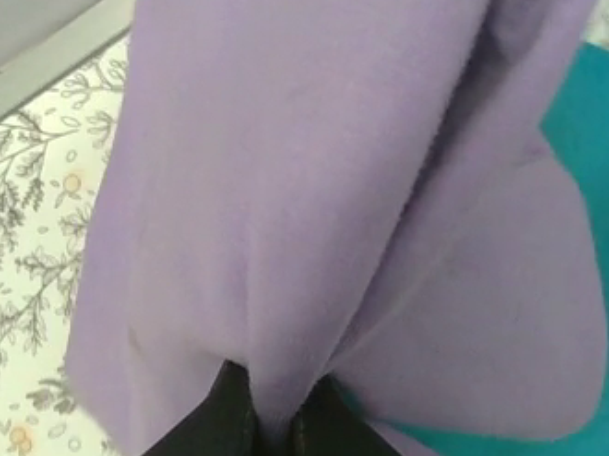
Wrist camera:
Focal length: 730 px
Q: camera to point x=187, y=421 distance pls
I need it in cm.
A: It's 9.9 cm away.
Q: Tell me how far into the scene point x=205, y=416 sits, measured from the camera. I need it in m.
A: I'd say 0.101 m.
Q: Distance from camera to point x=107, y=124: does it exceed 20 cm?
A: yes
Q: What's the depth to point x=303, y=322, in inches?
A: Estimated at 4.1 in.
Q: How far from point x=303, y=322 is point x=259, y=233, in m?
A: It comes to 0.015 m.
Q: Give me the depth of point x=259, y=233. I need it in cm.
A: Close to 10.7 cm.
